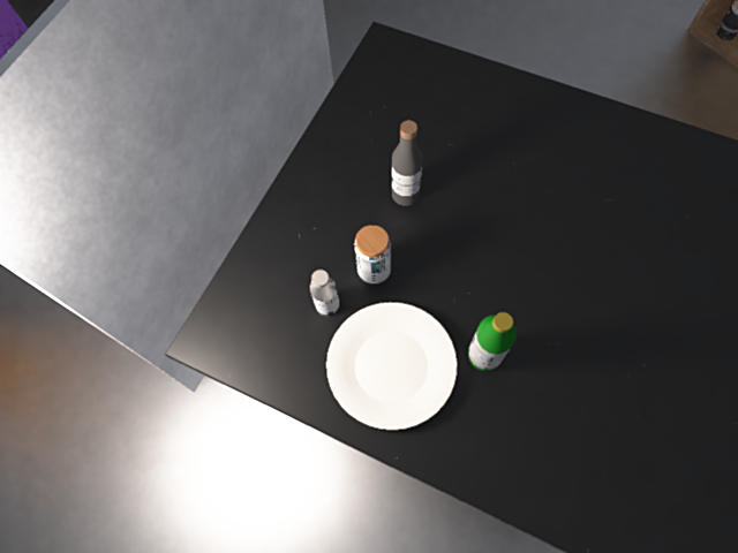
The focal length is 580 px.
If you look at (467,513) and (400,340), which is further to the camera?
(467,513)

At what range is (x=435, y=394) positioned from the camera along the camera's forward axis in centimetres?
107.6

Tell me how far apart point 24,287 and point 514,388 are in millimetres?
1619

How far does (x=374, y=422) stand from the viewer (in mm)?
1053

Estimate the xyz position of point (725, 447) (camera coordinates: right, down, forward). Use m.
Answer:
(0.639, 0.307, 1.035)

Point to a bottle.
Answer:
(491, 341)

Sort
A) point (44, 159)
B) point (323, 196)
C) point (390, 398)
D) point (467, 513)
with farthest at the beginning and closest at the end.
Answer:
point (467, 513) → point (323, 196) → point (390, 398) → point (44, 159)

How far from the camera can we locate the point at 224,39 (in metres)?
1.17

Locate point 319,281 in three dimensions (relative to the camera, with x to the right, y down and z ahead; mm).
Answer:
(-87, 9, 1031)

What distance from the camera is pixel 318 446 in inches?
65.16

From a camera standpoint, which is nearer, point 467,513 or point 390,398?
point 390,398

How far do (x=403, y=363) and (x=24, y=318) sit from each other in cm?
137.4

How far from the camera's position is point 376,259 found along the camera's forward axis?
1075 mm

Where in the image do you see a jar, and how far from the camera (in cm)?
[373,254], 105.9 cm

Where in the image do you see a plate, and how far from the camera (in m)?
(391,365), 1.111 m

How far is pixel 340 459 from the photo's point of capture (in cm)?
163.9

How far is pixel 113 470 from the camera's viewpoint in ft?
5.41

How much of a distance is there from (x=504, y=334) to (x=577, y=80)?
5.089 feet

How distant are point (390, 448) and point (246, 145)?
0.81m

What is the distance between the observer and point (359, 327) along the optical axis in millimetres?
1134
